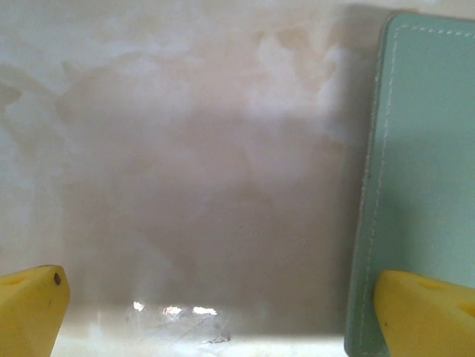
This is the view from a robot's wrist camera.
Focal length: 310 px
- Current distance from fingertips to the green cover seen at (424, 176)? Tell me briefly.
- Measured at the fingertips, my distance to the green cover seen at (424, 176) is 3 inches.
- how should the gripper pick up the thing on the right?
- Pinch it gently by an edge so the surface doesn't get scuffed.
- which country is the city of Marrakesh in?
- Marrakesh is in Morocco.
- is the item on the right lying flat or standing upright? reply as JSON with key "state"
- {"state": "lying flat"}
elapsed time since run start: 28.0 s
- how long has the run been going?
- The run has been going for 28.0 s.
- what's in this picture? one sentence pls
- A pale green cover-like item with stitched edges lies at the right on a glossy beige mottled surface, with yellow gripper fingers at the lower corners.
